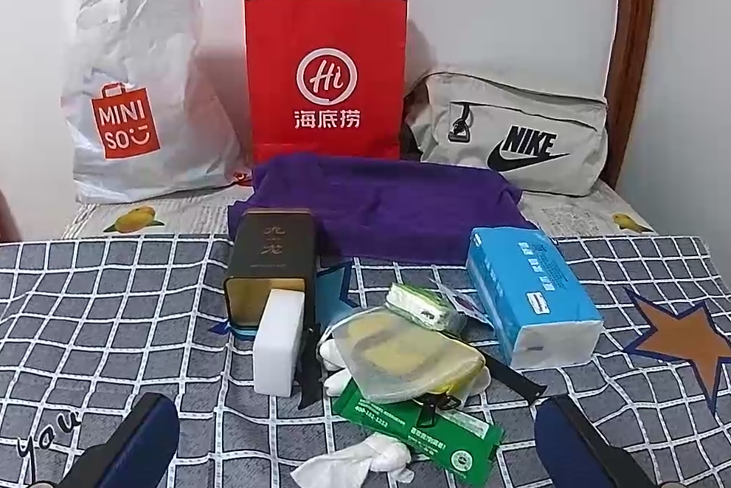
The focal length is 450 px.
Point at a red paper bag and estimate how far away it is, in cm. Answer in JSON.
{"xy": [325, 60], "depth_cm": 58.8}
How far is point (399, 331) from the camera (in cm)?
36.2
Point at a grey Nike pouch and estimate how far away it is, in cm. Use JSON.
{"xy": [546, 143], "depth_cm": 65.3}
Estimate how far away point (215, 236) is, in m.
0.507
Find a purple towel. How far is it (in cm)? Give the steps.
Location: (386, 210)
Opposite edges: (251, 196), (530, 224)
Apparent size = √((530 − 251)² + (224 − 196)²) = 280 px
Real size ≈ 35.2 cm
Distance from the camera = focal length × real size ÷ apparent size = 450 × 35.2 ÷ 280 = 56.6 cm
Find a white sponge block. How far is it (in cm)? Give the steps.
Location: (280, 330)
Opposite edges: (268, 394), (286, 290)
Apparent size = √((286 − 268)² + (394 − 290)²) = 106 px
Real size ≈ 8.8 cm
Distance from the camera = focal length × real size ÷ apparent size = 450 × 8.8 ÷ 106 = 37.4 cm
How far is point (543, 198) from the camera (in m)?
0.675
